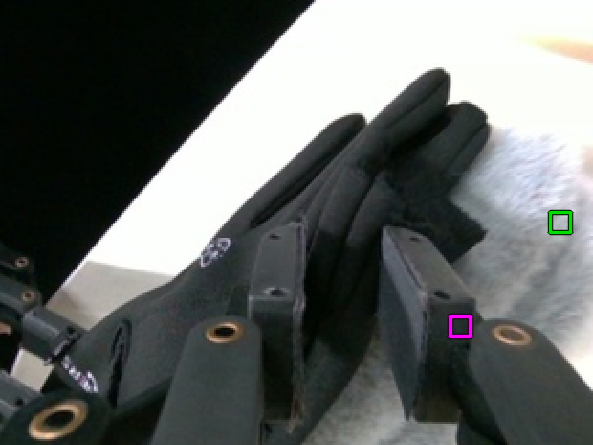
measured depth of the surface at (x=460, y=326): 74 millimeters
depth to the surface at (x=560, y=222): 156 millimeters
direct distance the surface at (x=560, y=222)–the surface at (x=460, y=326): 107 millimeters
